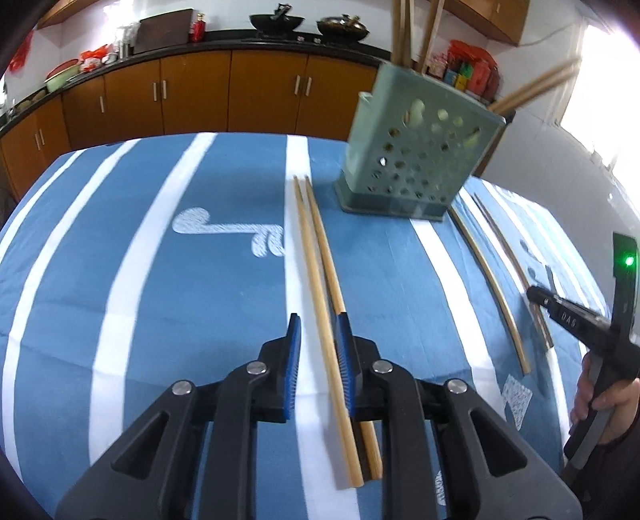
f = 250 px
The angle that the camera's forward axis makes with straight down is 41 deg.
